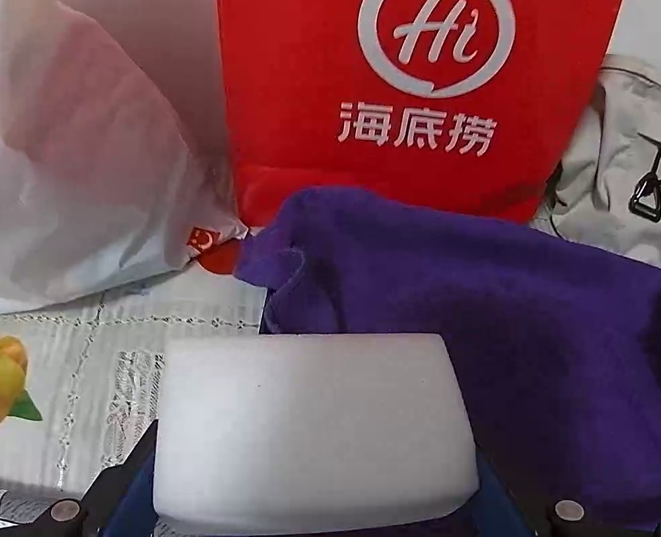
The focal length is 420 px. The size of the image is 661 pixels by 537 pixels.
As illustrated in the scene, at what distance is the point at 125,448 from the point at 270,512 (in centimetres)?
14.5

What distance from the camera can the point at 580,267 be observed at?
0.271 metres

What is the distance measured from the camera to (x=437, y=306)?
10.00 inches

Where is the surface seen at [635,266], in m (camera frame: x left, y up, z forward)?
(-0.245, 0.009, 0.268)

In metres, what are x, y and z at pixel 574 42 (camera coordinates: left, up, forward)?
(-0.140, 0.136, 0.183)

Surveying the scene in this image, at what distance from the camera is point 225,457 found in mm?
83

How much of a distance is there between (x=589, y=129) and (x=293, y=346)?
303 mm

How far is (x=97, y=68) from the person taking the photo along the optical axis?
157 millimetres

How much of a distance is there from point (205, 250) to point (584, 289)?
0.911ft

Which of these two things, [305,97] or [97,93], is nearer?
[97,93]

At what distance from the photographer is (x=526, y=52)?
19.2cm

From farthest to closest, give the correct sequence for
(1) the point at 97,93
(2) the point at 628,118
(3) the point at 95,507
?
(2) the point at 628,118, (1) the point at 97,93, (3) the point at 95,507

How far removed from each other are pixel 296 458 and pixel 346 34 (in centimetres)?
19.4

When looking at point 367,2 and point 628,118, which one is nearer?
point 367,2

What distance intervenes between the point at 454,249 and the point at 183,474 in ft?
0.754

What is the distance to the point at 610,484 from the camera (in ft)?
0.595

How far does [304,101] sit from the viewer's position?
0.722ft

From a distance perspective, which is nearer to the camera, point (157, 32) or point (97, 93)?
point (97, 93)

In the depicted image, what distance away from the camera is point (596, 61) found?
19.1 centimetres

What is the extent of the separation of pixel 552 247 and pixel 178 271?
0.259 m

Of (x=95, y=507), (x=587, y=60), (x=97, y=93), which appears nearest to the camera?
(x=95, y=507)

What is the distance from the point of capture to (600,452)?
0.639 feet

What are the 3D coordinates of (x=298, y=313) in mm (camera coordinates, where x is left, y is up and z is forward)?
(16, -23, 208)
